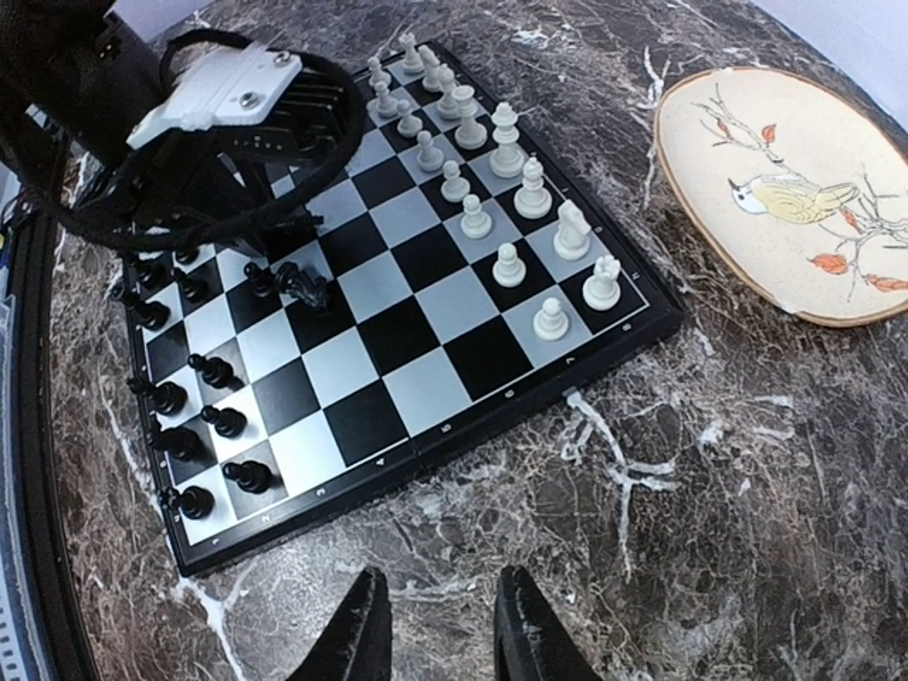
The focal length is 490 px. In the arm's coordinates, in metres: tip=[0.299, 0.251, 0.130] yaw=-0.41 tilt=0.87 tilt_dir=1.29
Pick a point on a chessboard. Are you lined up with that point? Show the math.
Chessboard: pixel (423, 361)
Going straight down, the gripper lands at: (485, 564)
Gap right in the image ≈ -0.025 m
Gap up in the image ≈ 0.093 m
Image right, in the arm's axes = (cos(yaw), sin(yaw)) = (cos(-0.41), sin(-0.41)) = (0.917, -0.399)
Image up, in the arm's axes = (-sin(yaw), cos(yaw)) = (0.399, 0.917)
Move = gap right · image right + gap up · image up = -0.025 · (0.917, -0.399) + 0.093 · (0.399, 0.917) = (0.014, 0.095) m
Target = tip + move = (0.299, 0.251) + (0.014, 0.095) = (0.313, 0.346) m
Length of the move = √(0.014² + 0.095²) = 0.096 m
Lined up (within 0.02 m)? 0.096 ≥ 0.02, so no
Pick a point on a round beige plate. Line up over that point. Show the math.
Round beige plate: pixel (786, 178)
Going straight down, the gripper lands at: (485, 564)
Gap right in the image ≈ 0.199 m
Gap up in the image ≈ 0.195 m
Image right, in the arm's axes = (cos(yaw), sin(yaw)) = (cos(-0.41), sin(-0.41)) = (0.917, -0.399)
Image up, in the arm's axes = (-sin(yaw), cos(yaw)) = (0.399, 0.917)
Move = gap right · image right + gap up · image up = 0.199 · (0.917, -0.399) + 0.195 · (0.399, 0.917) = (0.260, 0.099) m
Target = tip + move = (0.299, 0.251) + (0.260, 0.099) = (0.559, 0.350) m
Length of the move = √(0.260² + 0.099²) = 0.278 m
Already lined up (within 0.02 m)? 0.278 ≥ 0.02, so no
